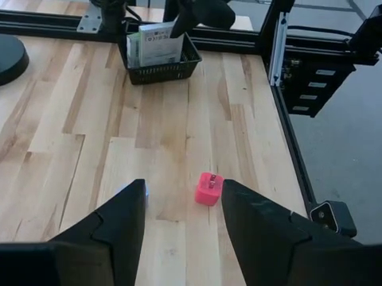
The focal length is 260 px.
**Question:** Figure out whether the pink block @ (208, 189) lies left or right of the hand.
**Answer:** right

